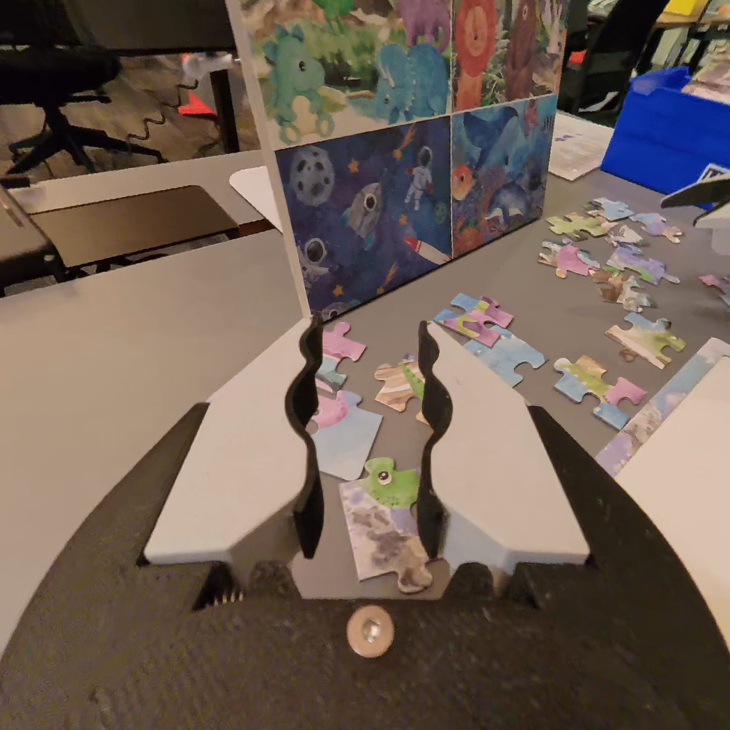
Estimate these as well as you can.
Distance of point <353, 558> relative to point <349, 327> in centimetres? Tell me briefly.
The distance from point <349, 327> to point <353, 558> is 15.3 cm.
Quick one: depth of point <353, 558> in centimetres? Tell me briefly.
The camera is separated from point <353, 558> by 17.7 cm.
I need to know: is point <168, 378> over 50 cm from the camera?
no
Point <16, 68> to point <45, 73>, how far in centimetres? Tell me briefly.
The segment joining point <16, 68> and point <45, 73> has a length of 7.8 cm.
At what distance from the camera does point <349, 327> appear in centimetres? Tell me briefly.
Seen from the camera, point <349, 327> lies at a depth of 27.9 cm.
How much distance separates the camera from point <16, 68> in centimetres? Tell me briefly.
The distance between the lens and point <16, 68> is 137.3 cm.
